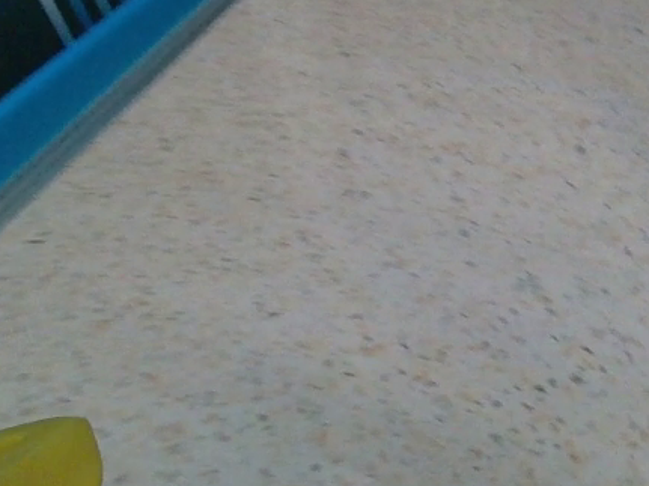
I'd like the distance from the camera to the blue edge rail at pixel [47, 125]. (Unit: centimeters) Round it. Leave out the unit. 38
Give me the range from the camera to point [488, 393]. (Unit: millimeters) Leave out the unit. 180
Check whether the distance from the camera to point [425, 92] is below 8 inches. No.
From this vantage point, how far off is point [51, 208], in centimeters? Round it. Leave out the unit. 27
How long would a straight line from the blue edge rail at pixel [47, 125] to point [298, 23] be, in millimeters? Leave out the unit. 169
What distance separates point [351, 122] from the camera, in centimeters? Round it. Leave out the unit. 28
